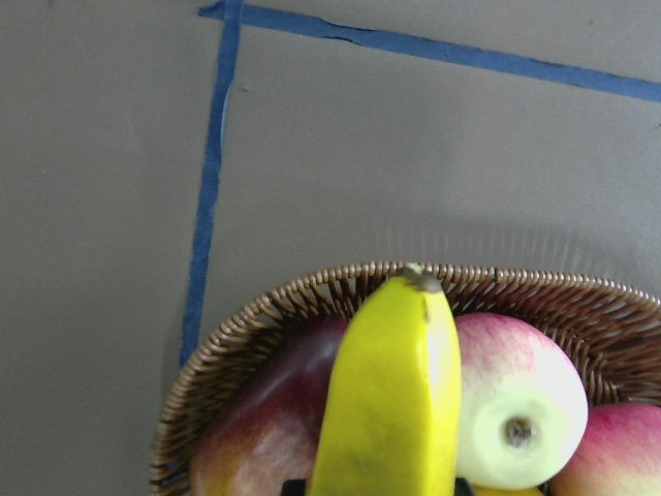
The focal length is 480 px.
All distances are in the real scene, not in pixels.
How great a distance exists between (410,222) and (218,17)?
0.492 feet

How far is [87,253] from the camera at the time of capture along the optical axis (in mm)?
263

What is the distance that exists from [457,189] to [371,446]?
0.17m

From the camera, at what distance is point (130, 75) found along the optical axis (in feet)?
0.82

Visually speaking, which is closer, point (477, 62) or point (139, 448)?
point (477, 62)

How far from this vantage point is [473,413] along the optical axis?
20.5cm

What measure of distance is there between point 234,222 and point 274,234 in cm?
2.3

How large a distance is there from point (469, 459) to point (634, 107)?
0.21 m

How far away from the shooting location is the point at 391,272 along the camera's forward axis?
0.22 metres

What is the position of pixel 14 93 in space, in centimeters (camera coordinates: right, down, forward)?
(-16.6, -8.0, 24.9)

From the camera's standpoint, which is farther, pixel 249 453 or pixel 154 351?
pixel 154 351

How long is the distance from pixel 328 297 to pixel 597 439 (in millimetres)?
151

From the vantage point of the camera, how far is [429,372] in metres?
0.13

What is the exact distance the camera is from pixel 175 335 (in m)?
0.27

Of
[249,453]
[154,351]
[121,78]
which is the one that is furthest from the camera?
[154,351]

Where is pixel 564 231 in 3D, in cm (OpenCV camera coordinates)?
(13.5, -0.8, 27.6)

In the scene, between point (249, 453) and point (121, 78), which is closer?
point (249, 453)

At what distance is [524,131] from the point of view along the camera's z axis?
0.875ft

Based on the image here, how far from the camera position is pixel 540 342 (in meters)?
0.22

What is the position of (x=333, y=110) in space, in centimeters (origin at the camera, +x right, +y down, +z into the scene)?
(0.1, -7.4, 25.9)

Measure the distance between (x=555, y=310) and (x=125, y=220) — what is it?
240mm

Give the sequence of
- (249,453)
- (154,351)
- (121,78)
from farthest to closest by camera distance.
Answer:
(154,351) → (121,78) → (249,453)

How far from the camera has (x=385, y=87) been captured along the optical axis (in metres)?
0.26
